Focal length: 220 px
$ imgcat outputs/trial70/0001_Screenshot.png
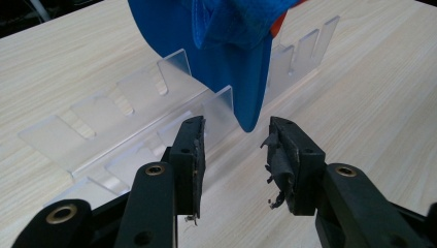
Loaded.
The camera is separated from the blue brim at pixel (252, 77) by 16 centimetres.
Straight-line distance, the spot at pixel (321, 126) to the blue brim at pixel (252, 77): 12 centimetres.
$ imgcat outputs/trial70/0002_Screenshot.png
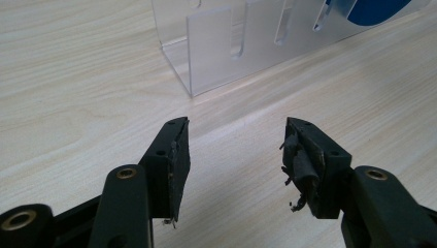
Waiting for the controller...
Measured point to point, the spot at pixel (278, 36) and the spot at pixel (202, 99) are 8 centimetres apart.
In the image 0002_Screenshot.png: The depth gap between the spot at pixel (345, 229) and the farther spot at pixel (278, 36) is 10 centimetres.
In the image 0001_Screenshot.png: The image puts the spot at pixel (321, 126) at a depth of 24 centimetres.
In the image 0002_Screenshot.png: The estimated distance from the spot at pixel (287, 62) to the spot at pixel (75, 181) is 19 centimetres.
